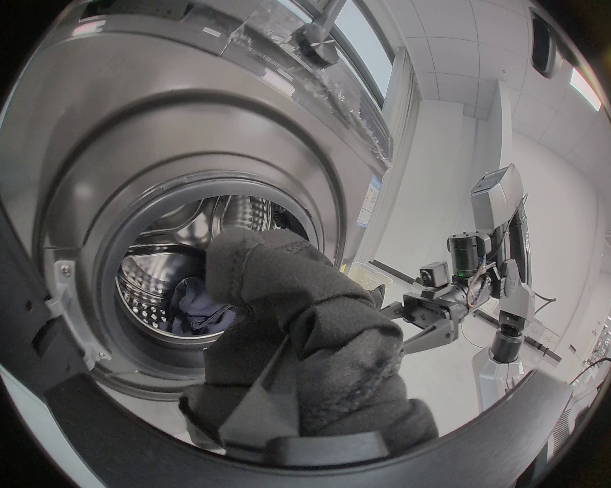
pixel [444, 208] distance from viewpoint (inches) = 69.3
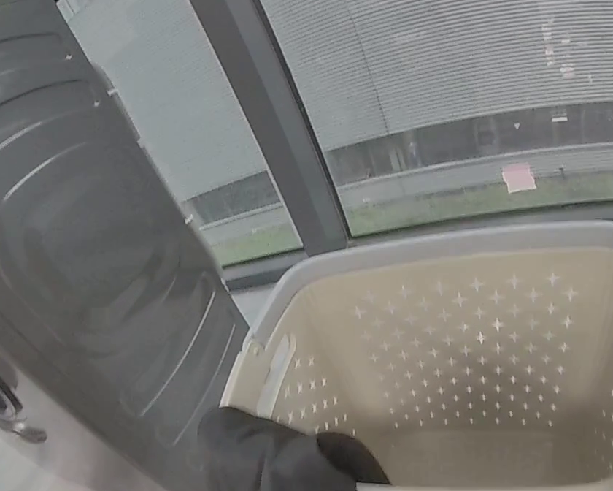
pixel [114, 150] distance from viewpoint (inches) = 21.7
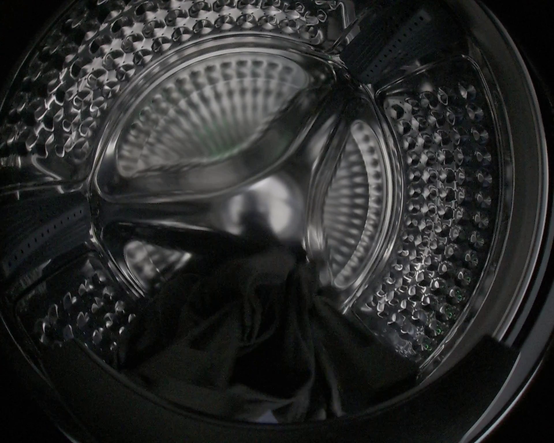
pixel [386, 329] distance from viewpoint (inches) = 6.9
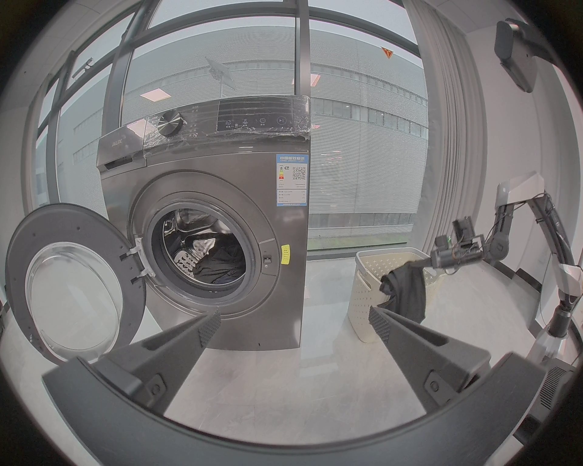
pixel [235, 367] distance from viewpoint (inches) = 19.1
